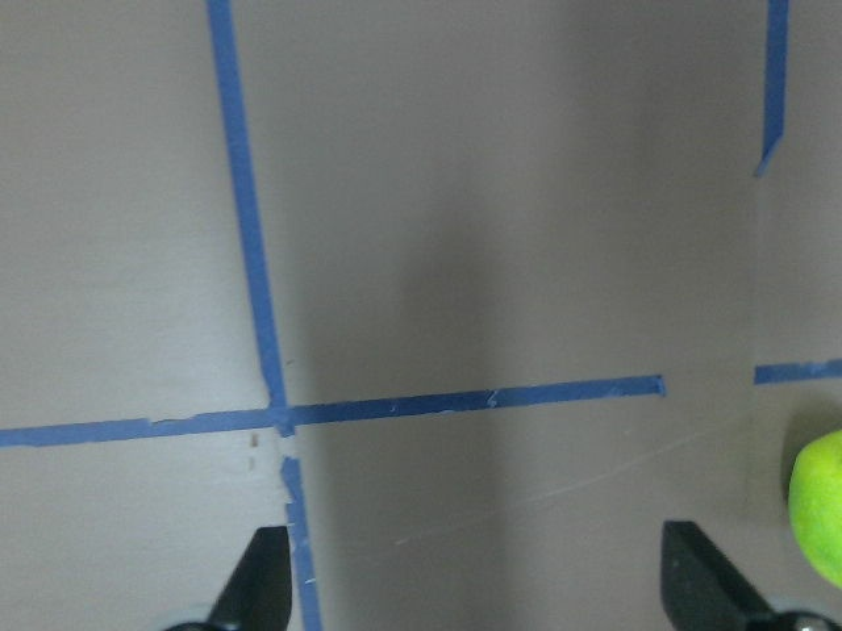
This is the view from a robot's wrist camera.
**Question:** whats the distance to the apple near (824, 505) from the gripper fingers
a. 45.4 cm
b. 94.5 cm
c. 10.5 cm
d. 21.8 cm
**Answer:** d. 21.8 cm

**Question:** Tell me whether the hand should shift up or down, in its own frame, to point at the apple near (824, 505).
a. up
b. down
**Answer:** b. down

